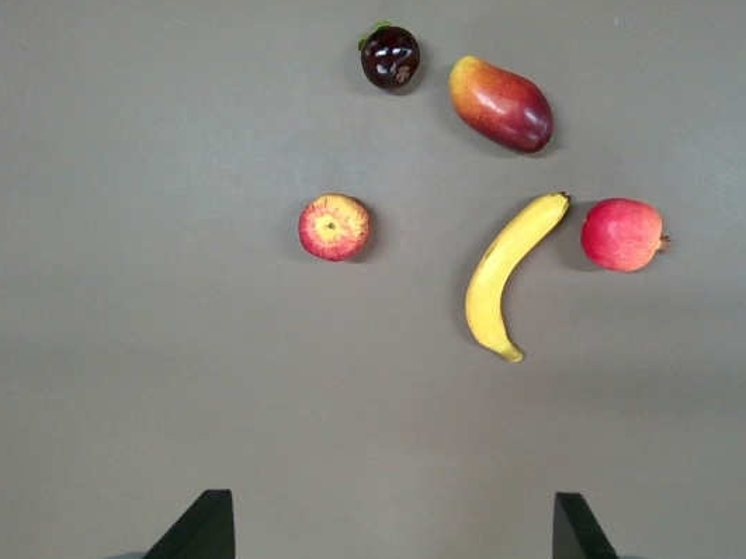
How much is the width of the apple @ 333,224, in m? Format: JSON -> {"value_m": 0.072}
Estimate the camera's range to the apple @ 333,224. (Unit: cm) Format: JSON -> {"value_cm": 56.0}
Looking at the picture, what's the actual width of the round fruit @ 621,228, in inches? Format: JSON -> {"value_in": 3.1}
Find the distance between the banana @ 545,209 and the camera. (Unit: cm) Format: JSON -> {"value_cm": 56.7}
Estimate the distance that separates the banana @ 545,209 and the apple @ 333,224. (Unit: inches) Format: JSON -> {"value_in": 8.7}
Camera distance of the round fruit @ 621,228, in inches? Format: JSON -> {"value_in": 20.8}
